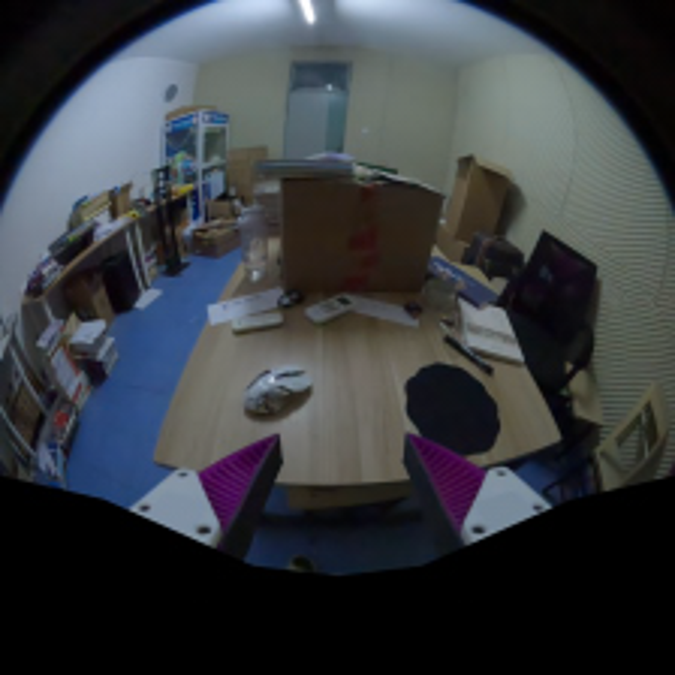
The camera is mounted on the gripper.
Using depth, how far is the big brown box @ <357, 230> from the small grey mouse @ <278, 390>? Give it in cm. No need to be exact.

42 cm

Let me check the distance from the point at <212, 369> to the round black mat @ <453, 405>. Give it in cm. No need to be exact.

48 cm

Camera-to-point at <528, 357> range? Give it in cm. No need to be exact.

97 cm

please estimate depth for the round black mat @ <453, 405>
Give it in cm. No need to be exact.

46 cm

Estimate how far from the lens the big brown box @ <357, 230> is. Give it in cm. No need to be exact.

61 cm

